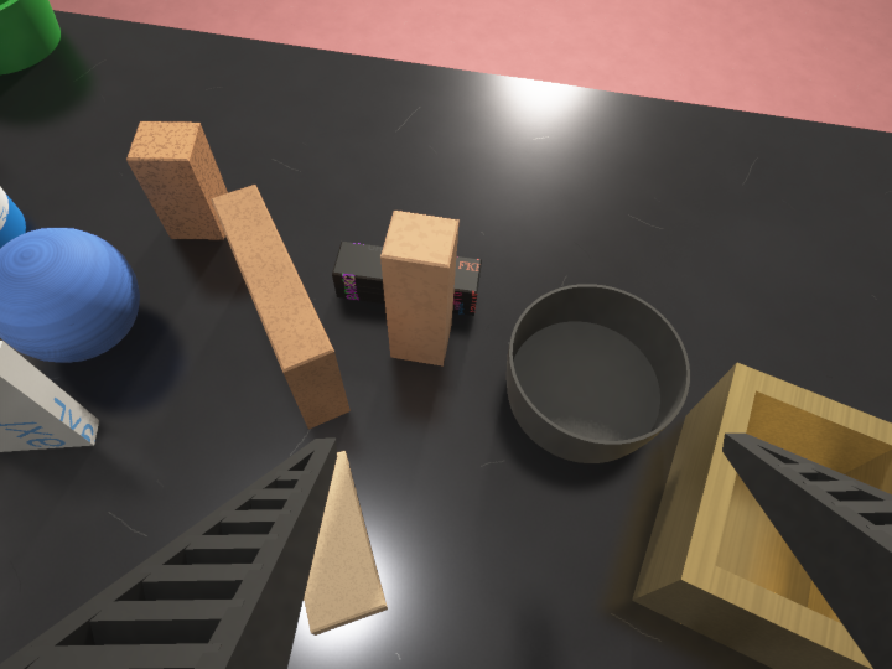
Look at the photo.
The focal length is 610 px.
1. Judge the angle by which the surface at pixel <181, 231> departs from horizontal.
90°
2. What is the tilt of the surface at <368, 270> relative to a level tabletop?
1°
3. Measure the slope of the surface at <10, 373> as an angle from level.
90°
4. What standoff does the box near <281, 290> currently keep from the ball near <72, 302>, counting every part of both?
42 mm
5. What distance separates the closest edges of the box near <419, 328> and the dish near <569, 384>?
27 mm
